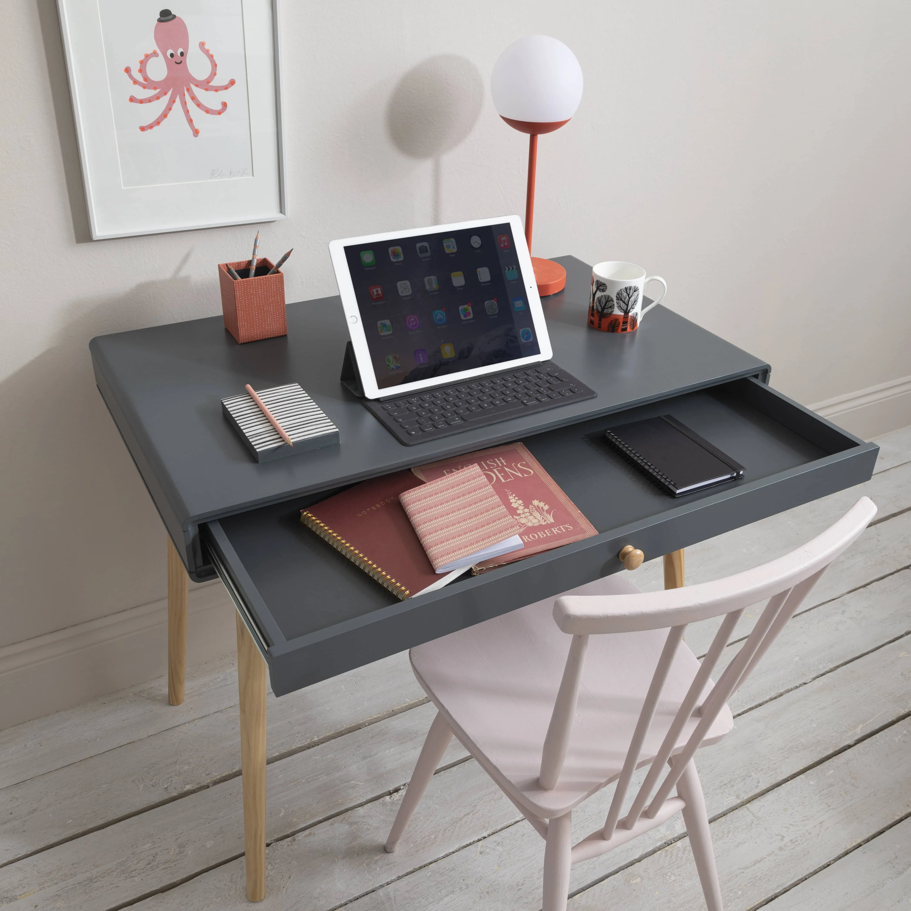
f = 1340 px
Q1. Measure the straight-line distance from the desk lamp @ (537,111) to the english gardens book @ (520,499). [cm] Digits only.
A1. 68.0

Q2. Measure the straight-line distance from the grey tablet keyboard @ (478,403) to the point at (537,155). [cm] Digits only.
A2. 69.4

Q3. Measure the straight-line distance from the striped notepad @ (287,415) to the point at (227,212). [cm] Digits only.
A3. 47.6

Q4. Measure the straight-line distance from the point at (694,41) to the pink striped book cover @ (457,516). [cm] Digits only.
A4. 122.7

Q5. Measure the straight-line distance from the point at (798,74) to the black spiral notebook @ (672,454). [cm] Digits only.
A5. 113.5

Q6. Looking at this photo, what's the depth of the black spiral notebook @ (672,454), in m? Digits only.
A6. 2.044

